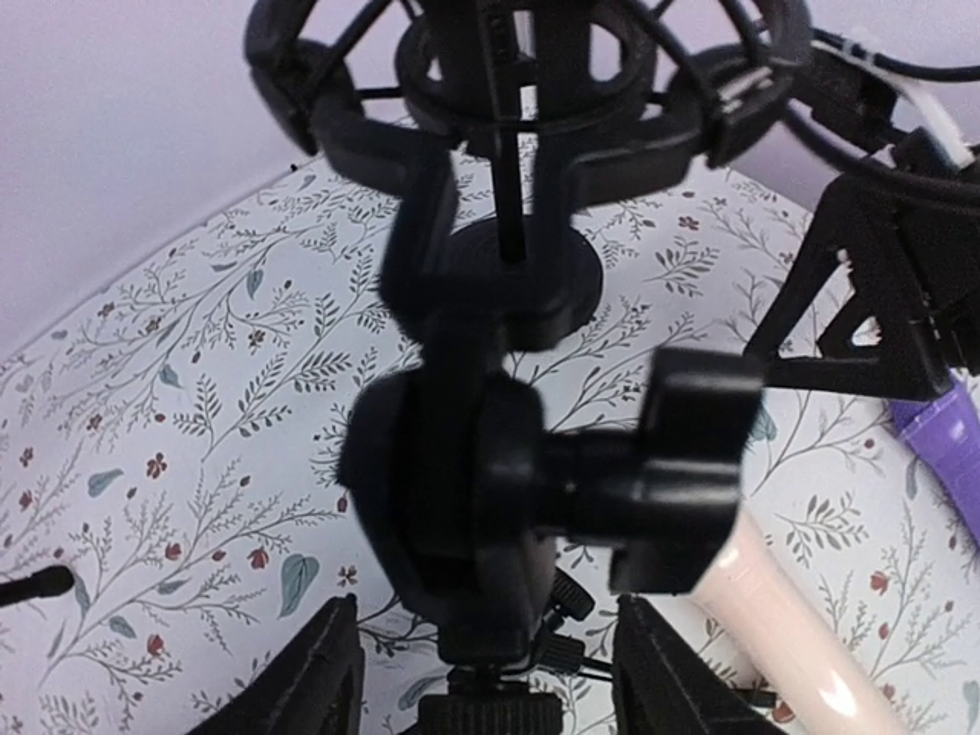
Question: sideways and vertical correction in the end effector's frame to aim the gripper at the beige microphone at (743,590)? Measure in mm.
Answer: right: 101, then down: 70

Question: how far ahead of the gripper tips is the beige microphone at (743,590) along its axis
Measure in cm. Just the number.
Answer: 5.7

